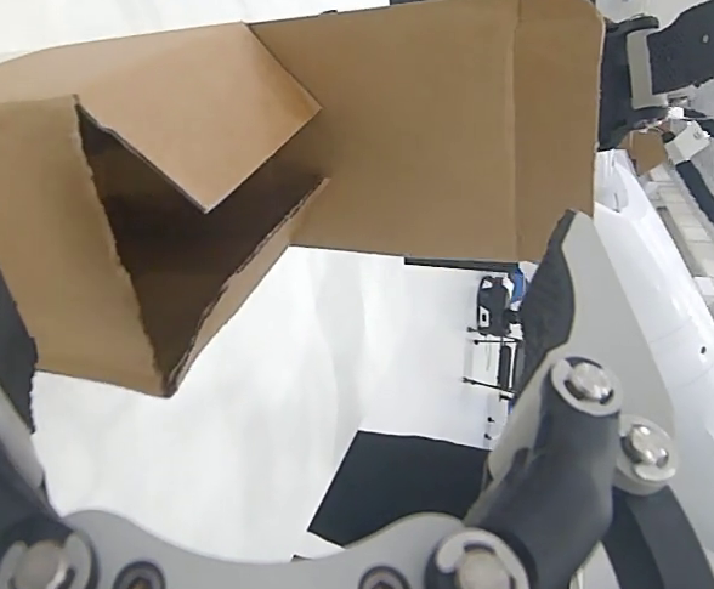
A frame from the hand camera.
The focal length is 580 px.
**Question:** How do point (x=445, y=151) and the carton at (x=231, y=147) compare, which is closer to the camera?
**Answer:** The carton at (x=231, y=147).

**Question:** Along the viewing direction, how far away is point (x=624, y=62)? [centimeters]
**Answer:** 20.1 centimeters.

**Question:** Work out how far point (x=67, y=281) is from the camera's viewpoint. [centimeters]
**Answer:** 13.5 centimeters.

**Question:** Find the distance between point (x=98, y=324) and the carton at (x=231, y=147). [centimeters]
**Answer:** 5.5 centimeters.

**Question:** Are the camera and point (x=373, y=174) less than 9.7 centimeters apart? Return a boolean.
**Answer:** False

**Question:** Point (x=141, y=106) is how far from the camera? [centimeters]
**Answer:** 12.2 centimeters.

